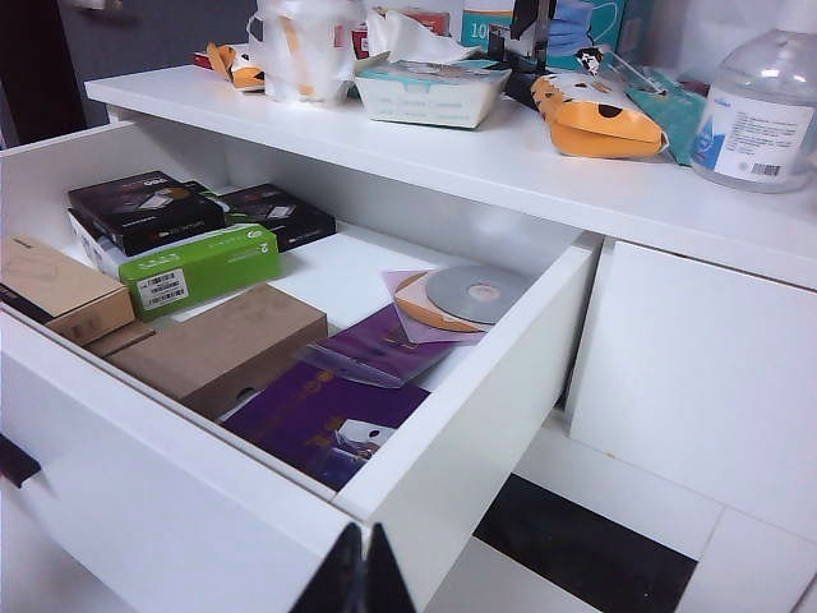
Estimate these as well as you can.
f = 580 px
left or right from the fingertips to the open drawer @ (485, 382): Right
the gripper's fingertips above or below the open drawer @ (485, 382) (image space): Below
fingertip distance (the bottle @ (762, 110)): 42.6 centimeters
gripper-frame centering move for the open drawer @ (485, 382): 4.2 centimeters right and 11.4 centimeters down
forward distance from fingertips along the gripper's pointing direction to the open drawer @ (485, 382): 18.0 centimeters
